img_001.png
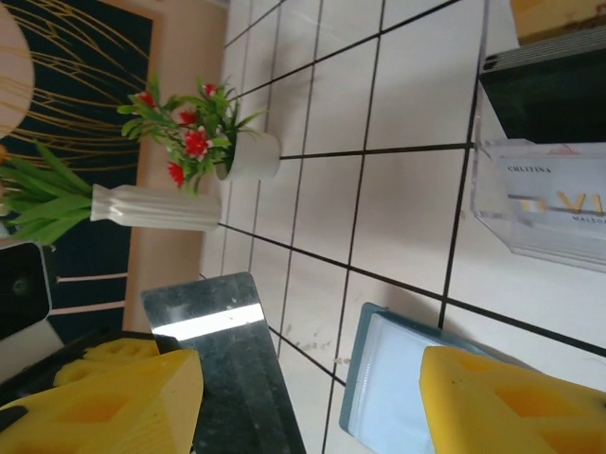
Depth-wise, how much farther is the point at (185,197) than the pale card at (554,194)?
The depth of the point at (185,197) exceeds that of the pale card at (554,194) by 418 mm.
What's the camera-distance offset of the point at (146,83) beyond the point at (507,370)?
Compared with the point at (507,370), the point at (146,83) is farther from the lens by 583 mm.
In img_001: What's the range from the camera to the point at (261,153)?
The point at (261,153) lies at roughly 424 mm from the camera.
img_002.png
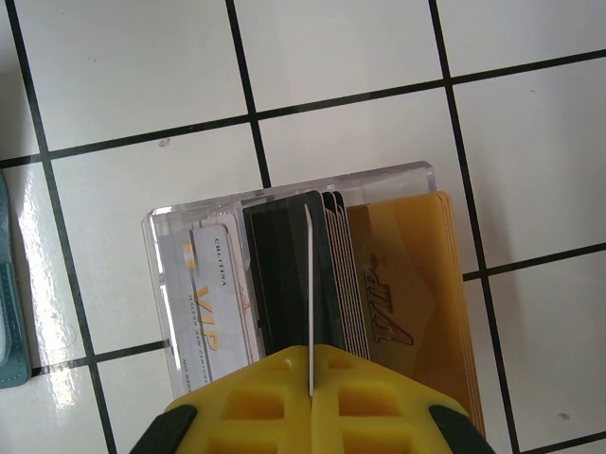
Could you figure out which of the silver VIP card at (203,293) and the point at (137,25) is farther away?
Comparing the point at (137,25) and the silver VIP card at (203,293), the more distant object is the point at (137,25).
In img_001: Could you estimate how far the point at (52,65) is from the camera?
The depth of the point at (52,65) is 585 mm.
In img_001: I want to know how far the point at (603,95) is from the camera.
The depth of the point at (603,95) is 135 mm.
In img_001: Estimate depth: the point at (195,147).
The camera is separated from the point at (195,147) by 373 mm.
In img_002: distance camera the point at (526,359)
From where the picture was taken, the point at (526,359) is about 194 mm away.
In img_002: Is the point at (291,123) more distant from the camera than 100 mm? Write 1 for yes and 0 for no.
1
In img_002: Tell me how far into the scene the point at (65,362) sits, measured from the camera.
The distance between the lens and the point at (65,362) is 177 mm.
